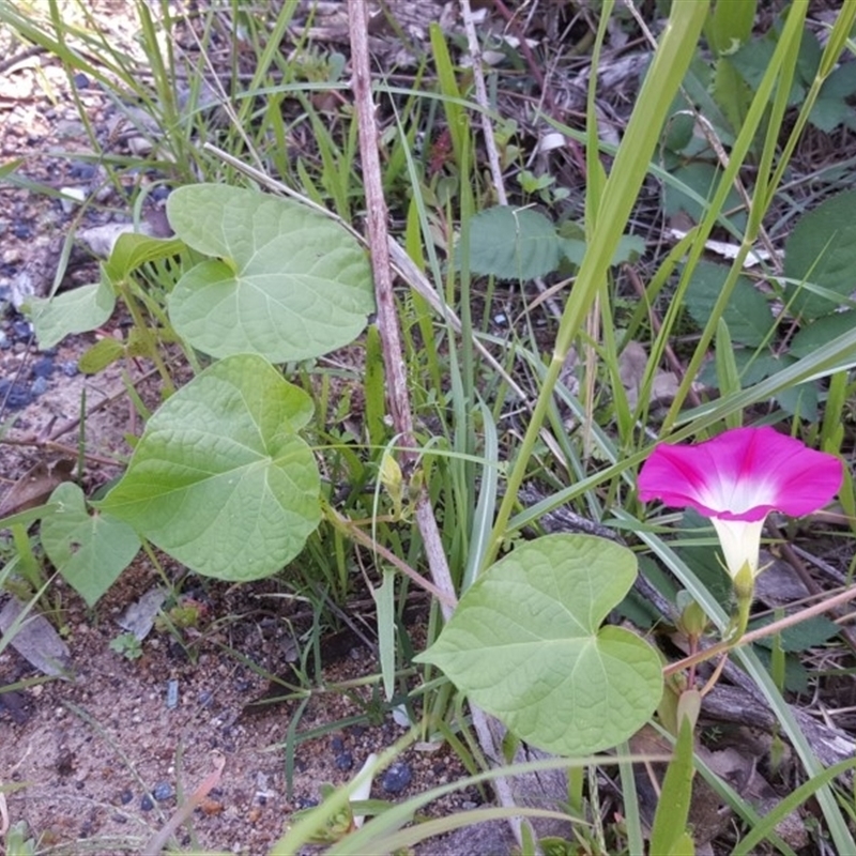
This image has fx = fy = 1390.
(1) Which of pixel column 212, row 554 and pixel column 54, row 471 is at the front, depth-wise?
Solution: pixel column 212, row 554
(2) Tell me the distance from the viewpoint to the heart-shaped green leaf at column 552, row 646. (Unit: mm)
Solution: approx. 373 mm
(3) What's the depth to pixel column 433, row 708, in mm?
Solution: approx. 435 mm
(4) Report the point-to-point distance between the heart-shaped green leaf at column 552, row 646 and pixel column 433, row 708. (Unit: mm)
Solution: approx. 76 mm
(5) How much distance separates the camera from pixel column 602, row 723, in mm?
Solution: approx. 361 mm
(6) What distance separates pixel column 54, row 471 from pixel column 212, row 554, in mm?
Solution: approx. 128 mm
